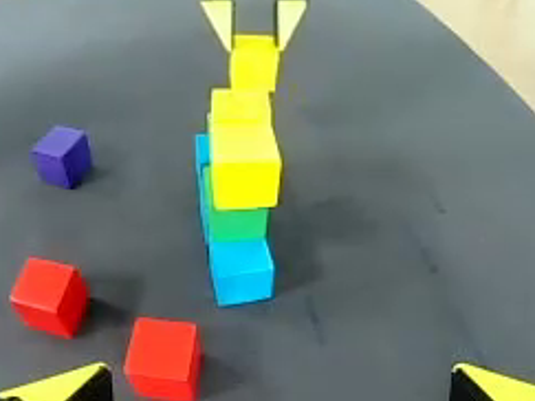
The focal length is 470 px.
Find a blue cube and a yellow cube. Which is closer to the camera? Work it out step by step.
Blue cube: at (243, 267), depth ≈ 23.9 cm
Yellow cube: at (247, 164), depth ≈ 20.5 cm
Compare the depths: 20.5 < 23.9
Answer: yellow cube
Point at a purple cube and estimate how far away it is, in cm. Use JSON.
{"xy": [60, 157], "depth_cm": 28.2}
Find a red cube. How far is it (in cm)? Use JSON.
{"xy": [164, 351], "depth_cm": 19.8}
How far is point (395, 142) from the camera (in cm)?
37.3
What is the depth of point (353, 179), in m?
0.34
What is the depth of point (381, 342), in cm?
24.4
